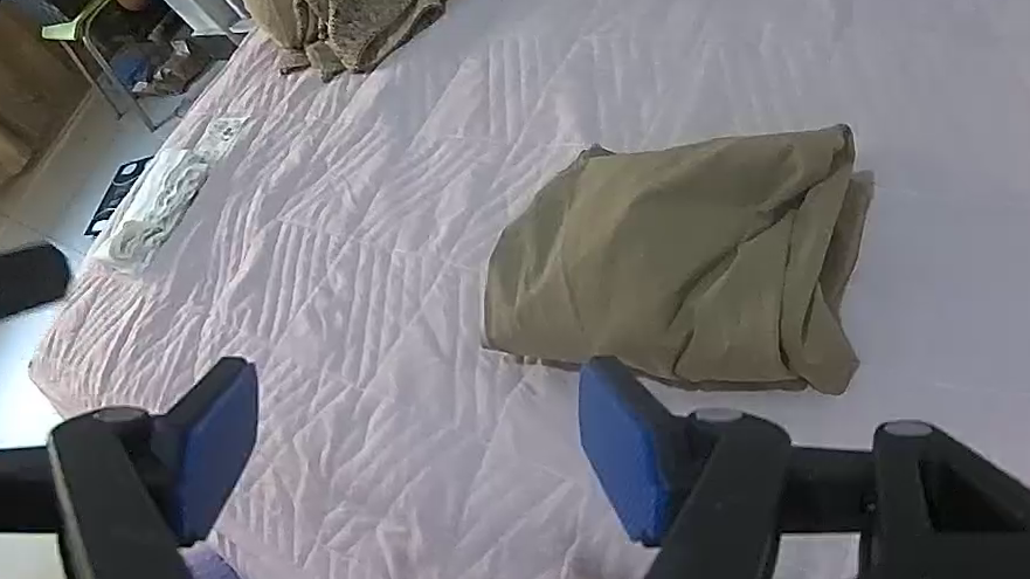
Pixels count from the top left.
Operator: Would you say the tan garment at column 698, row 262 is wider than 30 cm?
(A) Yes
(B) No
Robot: B
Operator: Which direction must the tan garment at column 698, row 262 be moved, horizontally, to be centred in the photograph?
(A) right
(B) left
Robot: B
